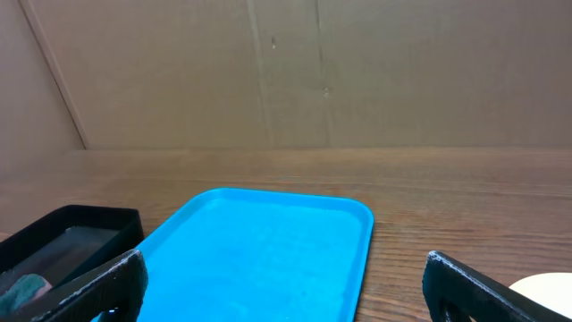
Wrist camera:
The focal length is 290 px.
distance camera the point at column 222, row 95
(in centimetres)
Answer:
about 69 cm
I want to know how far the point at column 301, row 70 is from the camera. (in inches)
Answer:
about 24 in
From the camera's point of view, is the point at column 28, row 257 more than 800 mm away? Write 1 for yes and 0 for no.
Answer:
0
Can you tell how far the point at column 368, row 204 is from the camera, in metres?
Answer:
about 0.43 m
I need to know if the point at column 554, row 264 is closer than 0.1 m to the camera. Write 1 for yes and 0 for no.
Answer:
0
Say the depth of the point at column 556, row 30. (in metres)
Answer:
about 0.45 m
